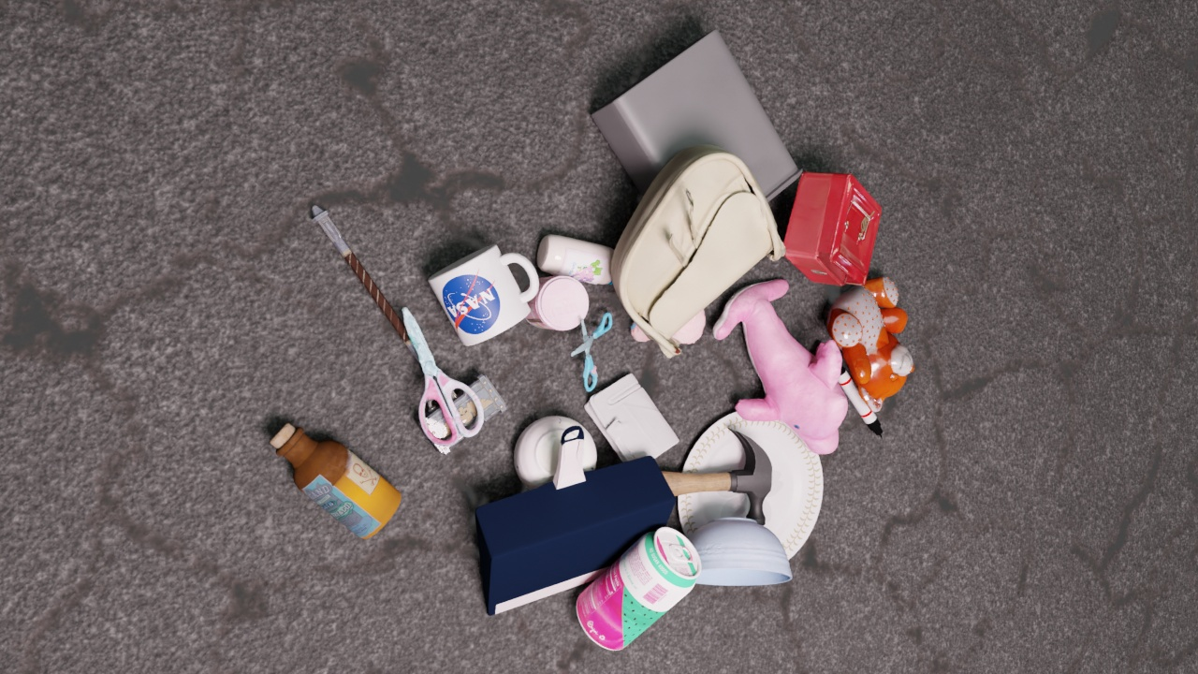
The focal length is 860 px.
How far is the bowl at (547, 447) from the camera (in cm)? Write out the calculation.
Opposite edges: (513, 462), (592, 438)
Real size ~ 10.4 cm
Apparent size = sqrt((592 - 513)**2 + (462 - 438)**2) = 83 px
Depth = focal length * real size / apparent size = 860 * 10.4 / 83 = 107.8 cm
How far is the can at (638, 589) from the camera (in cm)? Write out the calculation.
Opposite edges: (585, 634), (691, 542)
Real size ~ 17.7 cm
Apparent size = sqrt((691 - 585)**2 + (634 - 542)**2) = 140 px
Depth = focal length * real size / apparent size = 860 * 17.7 / 140 = 108.7 cm
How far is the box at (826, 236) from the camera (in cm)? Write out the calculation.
Opposite edges: (832, 173), (832, 285)
Real size ~ 15.5 cm
Apparent size = 285 - 173 = 112 px
Depth = focal length * real size / apparent size = 860 * 15.5 / 112 = 119.0 cm
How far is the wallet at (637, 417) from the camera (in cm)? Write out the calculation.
Opposite edges: (608, 386), (657, 457)
Real size ~ 11.3 cm
Apparent size = sqrt((657 - 608)**2 + (457 - 386)**2) = 86 px
Depth = focal length * real size / apparent size = 860 * 11.3 / 86 = 113.0 cm
